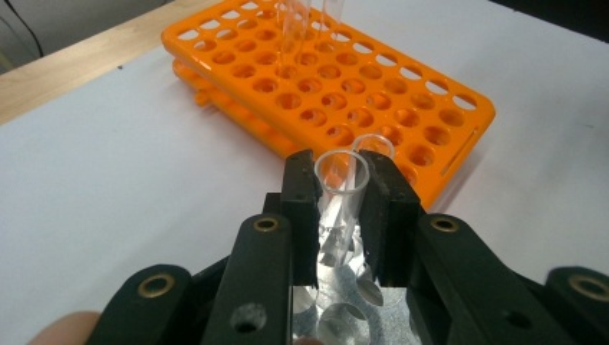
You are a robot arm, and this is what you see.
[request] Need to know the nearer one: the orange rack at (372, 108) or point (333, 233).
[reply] Should be point (333, 233).
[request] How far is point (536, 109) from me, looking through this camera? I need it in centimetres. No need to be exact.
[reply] Depth: 29 cm.
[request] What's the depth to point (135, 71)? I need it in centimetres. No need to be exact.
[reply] Looks like 30 cm.
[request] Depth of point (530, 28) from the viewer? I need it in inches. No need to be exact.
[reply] Roughly 14 in.
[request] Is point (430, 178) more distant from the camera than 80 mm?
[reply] Yes.
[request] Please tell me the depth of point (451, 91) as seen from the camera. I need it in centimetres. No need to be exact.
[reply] Point (451, 91) sits about 23 cm away.
